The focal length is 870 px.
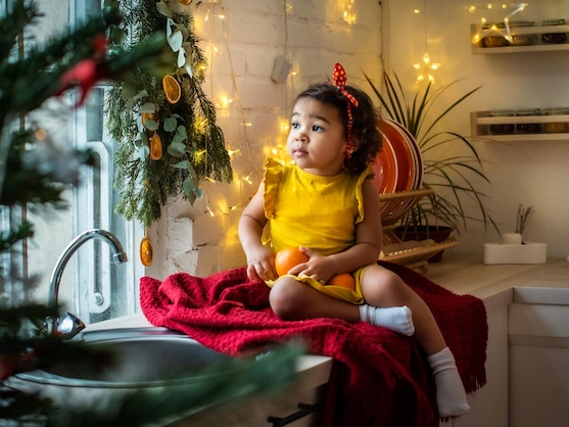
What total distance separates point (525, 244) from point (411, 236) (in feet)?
1.20

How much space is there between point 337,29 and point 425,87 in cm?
43

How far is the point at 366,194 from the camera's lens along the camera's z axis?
6.18ft

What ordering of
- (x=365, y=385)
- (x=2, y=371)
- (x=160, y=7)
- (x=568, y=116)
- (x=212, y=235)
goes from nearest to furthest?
(x=2, y=371)
(x=365, y=385)
(x=160, y=7)
(x=212, y=235)
(x=568, y=116)

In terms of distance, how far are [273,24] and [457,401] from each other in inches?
47.7

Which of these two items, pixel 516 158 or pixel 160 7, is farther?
pixel 516 158

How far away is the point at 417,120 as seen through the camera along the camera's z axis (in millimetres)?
2848

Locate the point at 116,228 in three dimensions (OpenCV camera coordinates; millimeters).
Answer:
(-401, 35, 2080)

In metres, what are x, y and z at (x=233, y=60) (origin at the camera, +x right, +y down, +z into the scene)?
(-0.13, -0.40, 2.27)

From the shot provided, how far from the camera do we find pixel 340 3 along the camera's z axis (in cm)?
277

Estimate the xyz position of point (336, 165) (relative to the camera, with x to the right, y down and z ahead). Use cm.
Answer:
(11, -10, 192)

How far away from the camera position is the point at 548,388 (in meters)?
2.31

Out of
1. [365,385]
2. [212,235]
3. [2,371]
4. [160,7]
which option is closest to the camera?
[2,371]

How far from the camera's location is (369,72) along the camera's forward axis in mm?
2962

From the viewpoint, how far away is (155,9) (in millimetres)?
1928

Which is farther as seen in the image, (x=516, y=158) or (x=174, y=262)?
(x=516, y=158)

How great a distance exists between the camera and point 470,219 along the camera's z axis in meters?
2.99

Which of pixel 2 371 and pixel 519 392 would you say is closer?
pixel 2 371

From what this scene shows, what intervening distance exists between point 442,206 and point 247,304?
125 cm

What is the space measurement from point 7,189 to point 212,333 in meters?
1.23

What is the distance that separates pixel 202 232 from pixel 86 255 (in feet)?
0.95

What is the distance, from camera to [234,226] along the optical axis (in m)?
2.27

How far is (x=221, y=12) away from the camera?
7.25 ft
